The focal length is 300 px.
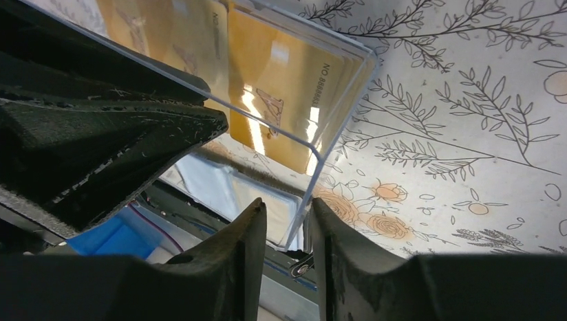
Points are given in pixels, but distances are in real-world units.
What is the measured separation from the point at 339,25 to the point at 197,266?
0.107m

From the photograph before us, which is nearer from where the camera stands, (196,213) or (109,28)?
(109,28)

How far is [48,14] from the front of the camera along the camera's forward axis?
0.375ft

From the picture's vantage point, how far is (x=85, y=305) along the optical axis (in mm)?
31

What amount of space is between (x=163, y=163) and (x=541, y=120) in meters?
0.156

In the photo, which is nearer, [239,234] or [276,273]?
[239,234]

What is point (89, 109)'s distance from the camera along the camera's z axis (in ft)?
0.329

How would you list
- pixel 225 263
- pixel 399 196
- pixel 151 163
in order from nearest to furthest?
1. pixel 225 263
2. pixel 151 163
3. pixel 399 196

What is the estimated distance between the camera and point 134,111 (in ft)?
0.373

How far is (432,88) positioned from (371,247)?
76mm

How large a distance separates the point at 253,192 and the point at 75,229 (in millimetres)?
142

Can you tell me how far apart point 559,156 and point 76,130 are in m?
0.184

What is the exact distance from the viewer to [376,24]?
115mm

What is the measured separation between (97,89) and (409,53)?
0.116 meters

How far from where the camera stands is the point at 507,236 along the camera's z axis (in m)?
0.156

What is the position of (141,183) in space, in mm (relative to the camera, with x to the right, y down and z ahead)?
(-64, 10, 135)

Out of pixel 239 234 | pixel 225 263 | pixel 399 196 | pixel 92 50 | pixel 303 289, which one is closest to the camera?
pixel 225 263

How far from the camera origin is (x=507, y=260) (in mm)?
32

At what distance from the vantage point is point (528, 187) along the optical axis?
0.130 metres

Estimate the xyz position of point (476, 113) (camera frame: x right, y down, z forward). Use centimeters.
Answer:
(7.9, -1.9, 11.9)

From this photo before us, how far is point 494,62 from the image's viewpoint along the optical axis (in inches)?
4.06

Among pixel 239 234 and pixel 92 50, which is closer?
pixel 239 234

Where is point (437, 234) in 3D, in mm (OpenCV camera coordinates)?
(98, 47, 185)
